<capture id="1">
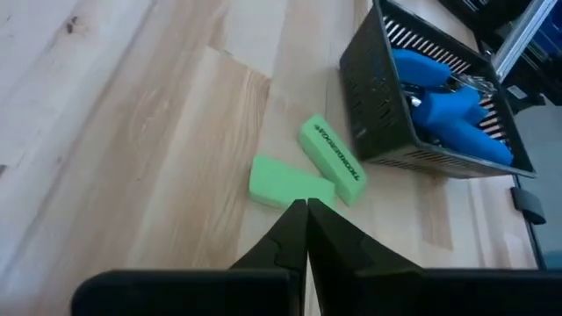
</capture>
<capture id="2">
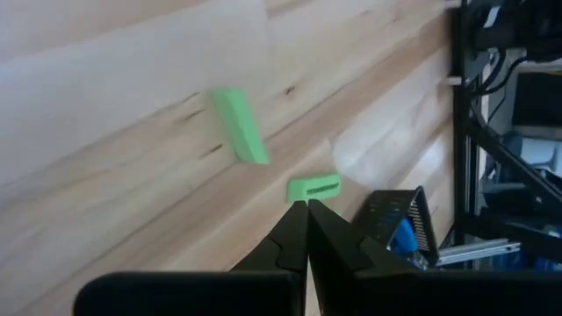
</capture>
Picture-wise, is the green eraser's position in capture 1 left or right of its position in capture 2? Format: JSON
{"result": "right"}
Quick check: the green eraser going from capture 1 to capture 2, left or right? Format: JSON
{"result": "left"}
